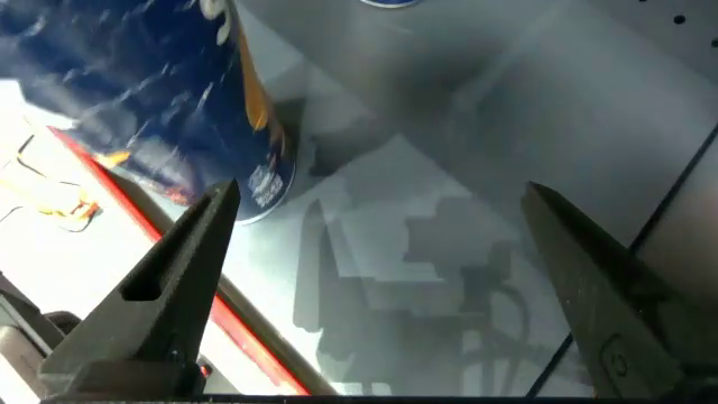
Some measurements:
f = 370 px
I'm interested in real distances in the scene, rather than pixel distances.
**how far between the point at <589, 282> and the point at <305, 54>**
0.215 metres

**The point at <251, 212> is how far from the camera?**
0.193 metres

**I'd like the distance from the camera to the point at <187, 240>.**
0.092 metres

